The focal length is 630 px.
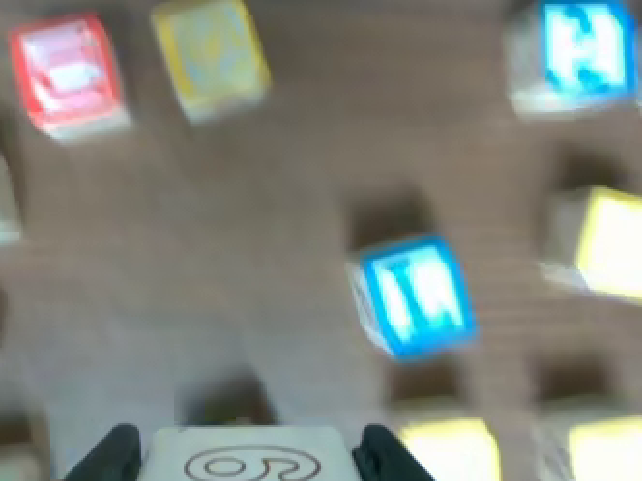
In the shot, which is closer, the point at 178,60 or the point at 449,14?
the point at 178,60

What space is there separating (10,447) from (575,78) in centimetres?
24.1

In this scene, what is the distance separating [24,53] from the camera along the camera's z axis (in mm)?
194

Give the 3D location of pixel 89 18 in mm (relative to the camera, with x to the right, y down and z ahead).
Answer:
(-87, -84, 226)

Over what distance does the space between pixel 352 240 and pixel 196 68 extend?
3.43 inches

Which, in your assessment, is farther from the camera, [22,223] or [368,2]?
[368,2]

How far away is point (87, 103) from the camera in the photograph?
0.647ft

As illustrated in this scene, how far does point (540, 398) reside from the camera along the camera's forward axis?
0.256m

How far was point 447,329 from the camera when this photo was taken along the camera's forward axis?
218 mm

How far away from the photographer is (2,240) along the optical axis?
218mm

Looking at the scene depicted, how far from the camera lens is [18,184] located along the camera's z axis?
22.1 cm

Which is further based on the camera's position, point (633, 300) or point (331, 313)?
point (633, 300)

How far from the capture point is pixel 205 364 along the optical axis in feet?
0.766

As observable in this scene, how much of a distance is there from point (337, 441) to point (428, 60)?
0.188m

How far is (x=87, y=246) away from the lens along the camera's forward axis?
22.6cm

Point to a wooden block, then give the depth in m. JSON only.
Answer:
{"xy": [246, 470], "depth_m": 0.082}

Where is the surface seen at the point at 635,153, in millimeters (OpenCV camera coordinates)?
(122, -34, 263)

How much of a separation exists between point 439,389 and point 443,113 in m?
0.106
